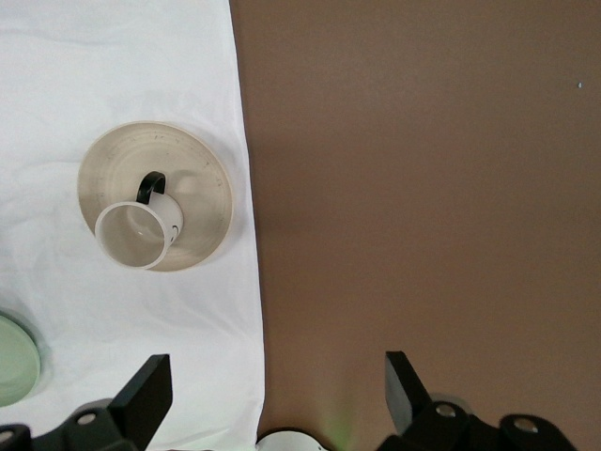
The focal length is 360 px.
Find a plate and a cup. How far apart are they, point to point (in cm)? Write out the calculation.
Plate: at (134, 149), depth ≈ 53.2 cm
Cup: at (136, 232), depth ≈ 57.1 cm
Gap across the image ≈ 12.3 cm
Depth gap = 57.1 - 53.2 = 3.9 cm
Straight-line distance = √(gap across the image² + depth gap²) = √(12.3² + 3.9²) = 12.9 cm
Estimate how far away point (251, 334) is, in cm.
63.3
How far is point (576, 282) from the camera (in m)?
0.605
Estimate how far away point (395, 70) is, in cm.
50.6
